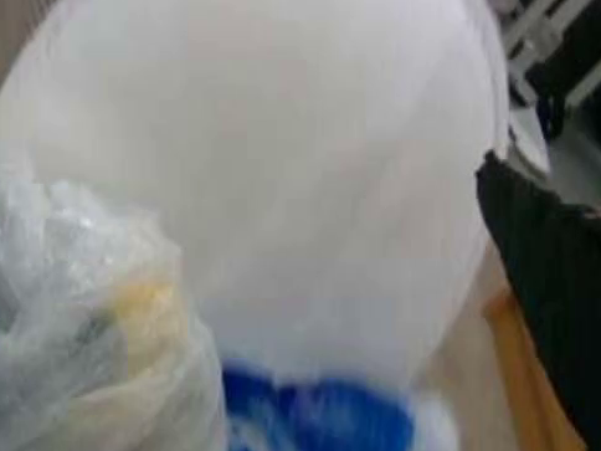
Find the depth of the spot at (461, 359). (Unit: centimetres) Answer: The range from the camera to the spot at (461, 359) is 95 centimetres.
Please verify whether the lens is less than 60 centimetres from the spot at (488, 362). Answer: nope
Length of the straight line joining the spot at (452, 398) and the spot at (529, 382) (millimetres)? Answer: The distance separating the spot at (452, 398) and the spot at (529, 382) is roughly 127 millimetres.
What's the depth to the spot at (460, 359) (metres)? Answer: In this image, the depth of the spot at (460, 359) is roughly 0.95 metres.
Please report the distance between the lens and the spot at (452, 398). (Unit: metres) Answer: The spot at (452, 398) lies at roughly 0.89 metres from the camera.
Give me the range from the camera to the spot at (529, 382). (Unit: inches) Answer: In this image, the depth of the spot at (529, 382) is roughly 37 inches.
